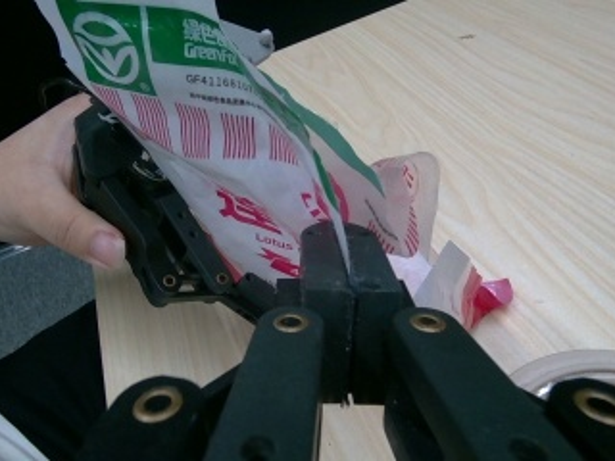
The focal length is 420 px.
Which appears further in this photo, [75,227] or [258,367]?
[75,227]

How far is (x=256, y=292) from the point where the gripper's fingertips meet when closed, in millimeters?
70

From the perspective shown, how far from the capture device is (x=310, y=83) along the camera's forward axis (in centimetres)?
39.4

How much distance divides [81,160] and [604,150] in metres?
0.314

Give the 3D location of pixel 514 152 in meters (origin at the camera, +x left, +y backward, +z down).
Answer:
(-0.145, -0.294, -0.055)

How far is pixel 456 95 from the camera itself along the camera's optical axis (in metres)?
0.346

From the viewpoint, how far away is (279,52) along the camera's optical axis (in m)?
0.443

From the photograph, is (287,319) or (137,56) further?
(137,56)

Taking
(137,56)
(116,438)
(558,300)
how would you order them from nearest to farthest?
(116,438) → (137,56) → (558,300)

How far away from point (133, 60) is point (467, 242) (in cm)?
20.9

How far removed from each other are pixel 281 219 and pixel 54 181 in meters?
0.129

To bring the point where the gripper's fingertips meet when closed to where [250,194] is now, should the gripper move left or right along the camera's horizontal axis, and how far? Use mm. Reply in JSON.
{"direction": "left", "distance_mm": 23}

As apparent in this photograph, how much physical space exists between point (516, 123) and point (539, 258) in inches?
4.84

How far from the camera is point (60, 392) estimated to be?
12.08 inches

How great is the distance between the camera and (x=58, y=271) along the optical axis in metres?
1.260

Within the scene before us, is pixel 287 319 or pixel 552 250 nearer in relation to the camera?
pixel 287 319

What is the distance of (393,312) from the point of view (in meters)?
0.079

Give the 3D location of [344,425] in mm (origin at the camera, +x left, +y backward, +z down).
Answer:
(-18, -199, 93)

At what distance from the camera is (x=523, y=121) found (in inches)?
12.30

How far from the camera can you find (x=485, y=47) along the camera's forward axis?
1.264ft

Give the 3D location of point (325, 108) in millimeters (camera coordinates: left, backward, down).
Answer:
(-16, -365, -106)

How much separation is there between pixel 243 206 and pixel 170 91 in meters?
0.046

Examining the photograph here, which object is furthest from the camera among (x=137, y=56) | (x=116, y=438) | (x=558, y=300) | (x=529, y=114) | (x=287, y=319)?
(x=529, y=114)

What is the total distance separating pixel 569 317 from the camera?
0.703 ft

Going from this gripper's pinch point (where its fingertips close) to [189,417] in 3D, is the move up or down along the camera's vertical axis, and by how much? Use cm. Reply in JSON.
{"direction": "down", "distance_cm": 1.8}

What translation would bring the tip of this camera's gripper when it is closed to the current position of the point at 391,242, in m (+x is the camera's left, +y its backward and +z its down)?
(-0.018, -0.009, -0.003)
